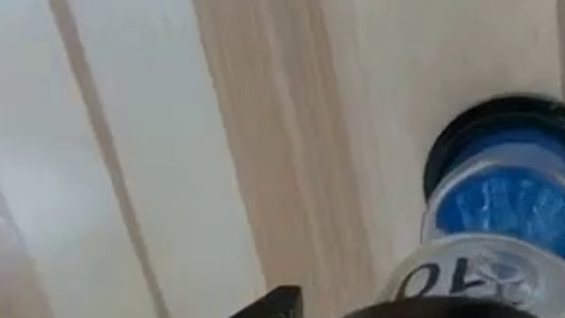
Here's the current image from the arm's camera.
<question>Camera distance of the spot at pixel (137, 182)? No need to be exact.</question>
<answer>The spot at pixel (137, 182) sits 8 in from the camera.</answer>
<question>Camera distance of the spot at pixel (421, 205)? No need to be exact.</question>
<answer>The spot at pixel (421, 205) sits 6 in from the camera.</answer>
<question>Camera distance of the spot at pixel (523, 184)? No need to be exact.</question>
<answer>The spot at pixel (523, 184) sits 5 in from the camera.</answer>
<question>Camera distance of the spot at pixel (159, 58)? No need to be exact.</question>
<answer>The spot at pixel (159, 58) sits 7 in from the camera.</answer>
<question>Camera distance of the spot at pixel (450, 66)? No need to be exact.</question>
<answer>The spot at pixel (450, 66) sits 6 in from the camera.</answer>
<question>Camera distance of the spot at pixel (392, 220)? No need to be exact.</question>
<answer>The spot at pixel (392, 220) sits 7 in from the camera.</answer>
